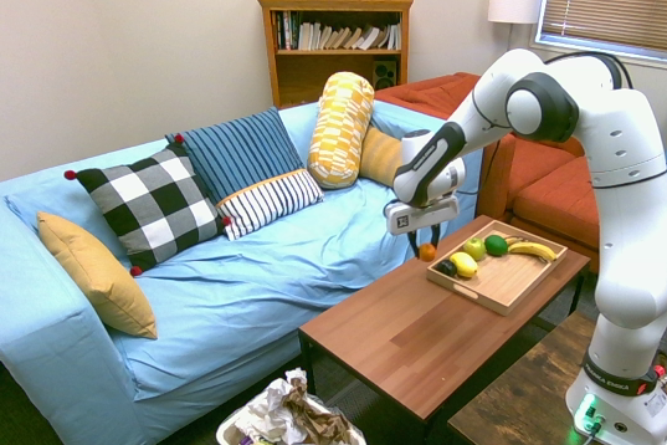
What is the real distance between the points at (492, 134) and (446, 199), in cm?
33.8
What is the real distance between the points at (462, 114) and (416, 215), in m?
0.37
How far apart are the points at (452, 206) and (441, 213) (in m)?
0.03
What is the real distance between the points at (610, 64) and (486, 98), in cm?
20.8
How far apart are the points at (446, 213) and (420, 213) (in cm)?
7.5
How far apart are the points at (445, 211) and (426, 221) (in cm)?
5.6
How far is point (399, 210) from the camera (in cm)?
123.7
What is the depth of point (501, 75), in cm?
85.2
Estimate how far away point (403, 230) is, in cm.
127.1
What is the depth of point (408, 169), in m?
1.06
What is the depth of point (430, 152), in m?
1.00
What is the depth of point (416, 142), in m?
1.14
